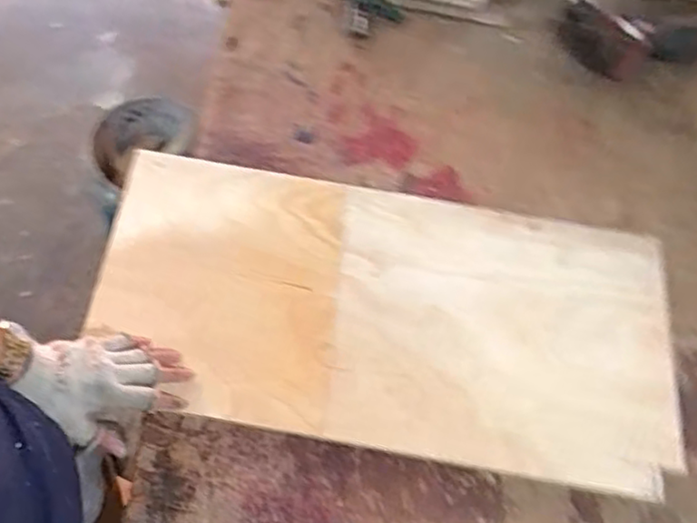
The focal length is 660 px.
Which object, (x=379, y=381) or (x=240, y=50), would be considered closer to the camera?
(x=379, y=381)

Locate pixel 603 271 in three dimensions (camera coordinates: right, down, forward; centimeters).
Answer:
(28.0, 2.0, 83.9)

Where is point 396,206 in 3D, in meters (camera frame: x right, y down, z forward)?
(0.050, -0.062, 0.856)

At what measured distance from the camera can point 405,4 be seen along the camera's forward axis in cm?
105.6

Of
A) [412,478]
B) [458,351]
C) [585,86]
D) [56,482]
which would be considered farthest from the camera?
[585,86]

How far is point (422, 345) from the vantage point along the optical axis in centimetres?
75.3

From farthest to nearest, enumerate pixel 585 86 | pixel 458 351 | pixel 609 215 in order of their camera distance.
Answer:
pixel 585 86 > pixel 609 215 > pixel 458 351

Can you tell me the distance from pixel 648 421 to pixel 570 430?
85 mm

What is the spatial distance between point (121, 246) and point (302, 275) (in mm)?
215

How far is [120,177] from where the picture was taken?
1.411 meters

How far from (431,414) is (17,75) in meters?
1.782

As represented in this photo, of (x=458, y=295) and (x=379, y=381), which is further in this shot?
(x=458, y=295)

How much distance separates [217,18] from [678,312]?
5.176 ft

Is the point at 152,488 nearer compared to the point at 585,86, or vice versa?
the point at 152,488

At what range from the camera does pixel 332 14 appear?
3.380 feet

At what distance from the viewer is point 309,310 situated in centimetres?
75.0

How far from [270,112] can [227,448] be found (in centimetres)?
46.6

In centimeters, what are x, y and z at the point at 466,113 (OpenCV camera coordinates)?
(14.1, -18.3, 94.9)

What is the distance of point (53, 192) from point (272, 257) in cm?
105.4

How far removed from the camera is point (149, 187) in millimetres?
801

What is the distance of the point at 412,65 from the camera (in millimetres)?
990

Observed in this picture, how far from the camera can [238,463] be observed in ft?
2.112

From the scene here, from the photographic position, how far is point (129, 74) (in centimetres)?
191.5
